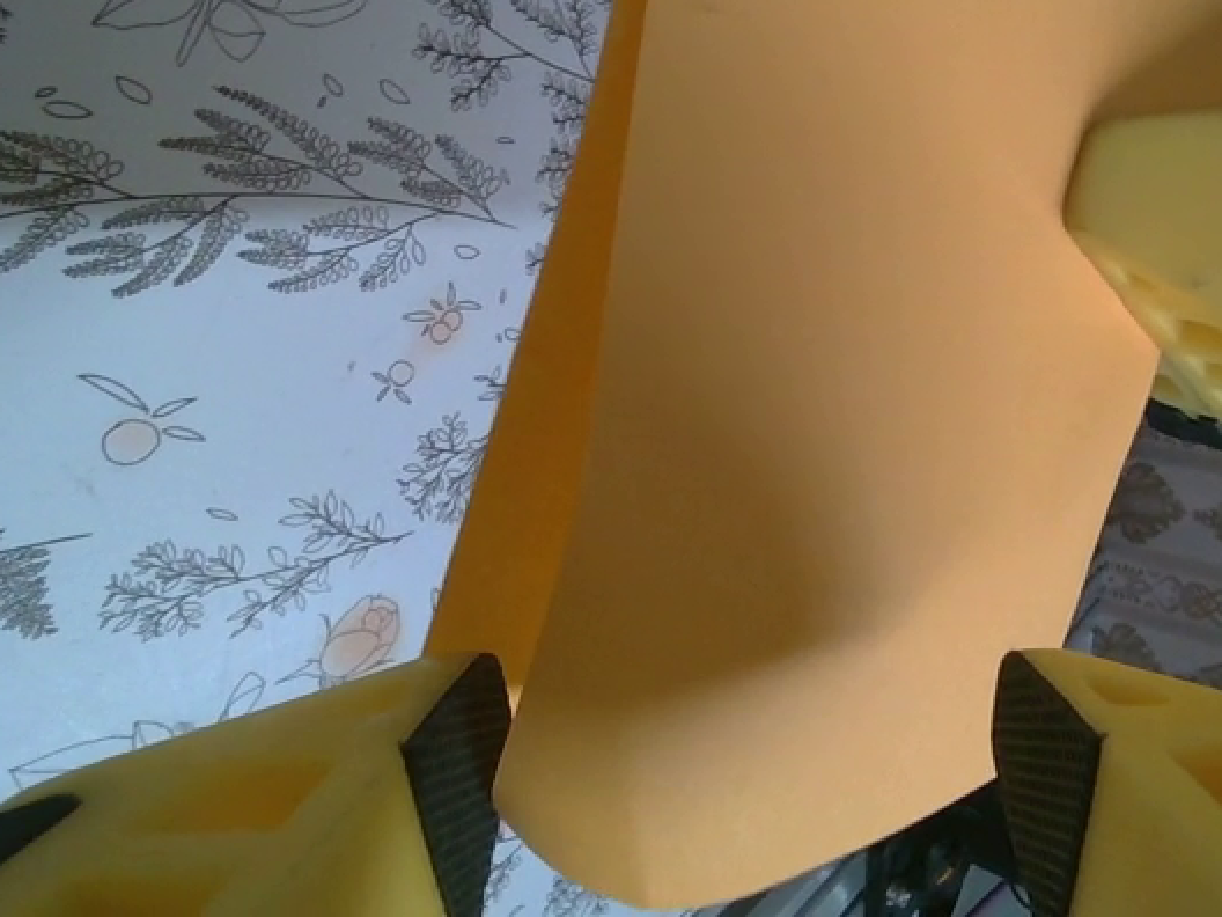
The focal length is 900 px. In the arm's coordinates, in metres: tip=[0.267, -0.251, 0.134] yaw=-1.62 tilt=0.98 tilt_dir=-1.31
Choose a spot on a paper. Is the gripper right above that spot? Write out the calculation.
Paper: pixel (892, 292)
Spot straight below the gripper: (682, 666)
Offset right in the image ≈ 0.026 m
Offset up in the image ≈ 0.039 m
Image right, in the arm's axes = (cos(yaw), sin(yaw)) = (cos(-1.62), sin(-1.62)) = (-0.049, -0.999)
Image up, in the arm's axes = (-sin(yaw), cos(yaw)) = (0.999, -0.049)
Move = offset right × image right + offset up × image up = 0.026 × (-0.049, -0.999) + 0.039 × (0.999, -0.049) = (0.038, -0.028) m
Target = tip + move = (0.267, -0.251) + (0.038, -0.028) = (0.305, -0.279) m
Length of the move = √(0.038² + (-0.028)²) = 0.047 m
Lined up (within 0.02 m)? 0.047 ≥ 0.02, so no
